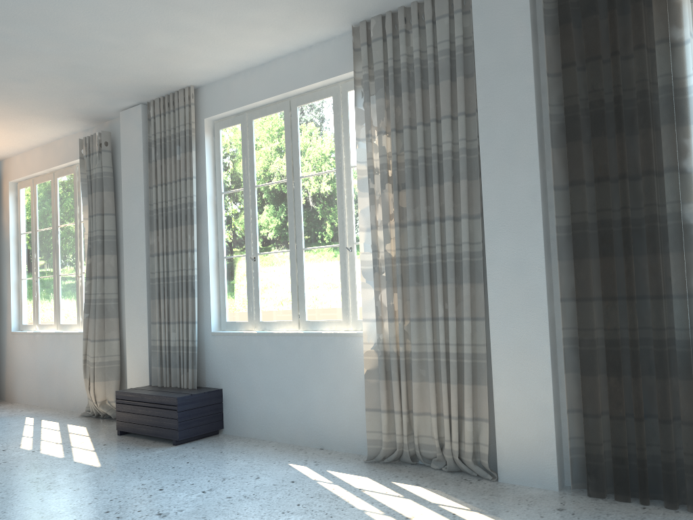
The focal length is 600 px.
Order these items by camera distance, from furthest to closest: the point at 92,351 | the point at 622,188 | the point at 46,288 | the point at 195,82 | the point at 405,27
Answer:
the point at 46,288 > the point at 92,351 > the point at 195,82 > the point at 405,27 > the point at 622,188

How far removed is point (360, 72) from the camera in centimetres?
453

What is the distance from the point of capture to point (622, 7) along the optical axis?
11.3 ft

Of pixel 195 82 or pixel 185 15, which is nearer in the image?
pixel 185 15

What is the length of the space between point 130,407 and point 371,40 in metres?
3.79

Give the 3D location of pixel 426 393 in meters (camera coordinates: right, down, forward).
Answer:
(0.55, 0.86, 4.13)

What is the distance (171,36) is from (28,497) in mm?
3388

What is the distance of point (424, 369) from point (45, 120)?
5021 mm

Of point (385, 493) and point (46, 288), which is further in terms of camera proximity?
point (46, 288)

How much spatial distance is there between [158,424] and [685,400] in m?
4.04

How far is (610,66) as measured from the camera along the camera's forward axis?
3455mm

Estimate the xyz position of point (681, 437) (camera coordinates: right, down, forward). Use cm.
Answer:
(181, 91, 324)

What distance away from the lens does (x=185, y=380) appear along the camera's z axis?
219 inches

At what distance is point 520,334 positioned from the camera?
367cm

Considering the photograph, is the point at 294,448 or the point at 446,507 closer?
the point at 446,507

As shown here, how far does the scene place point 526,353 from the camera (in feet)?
12.0

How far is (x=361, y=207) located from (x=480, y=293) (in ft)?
3.67

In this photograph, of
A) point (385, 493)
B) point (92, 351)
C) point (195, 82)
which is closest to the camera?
point (385, 493)

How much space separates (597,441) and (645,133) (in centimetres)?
172

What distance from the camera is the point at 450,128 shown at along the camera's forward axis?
400 cm

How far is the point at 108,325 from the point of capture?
6.31 m

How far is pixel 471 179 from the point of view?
156 inches

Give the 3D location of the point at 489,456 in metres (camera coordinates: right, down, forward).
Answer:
(0.93, 1.23, 3.91)
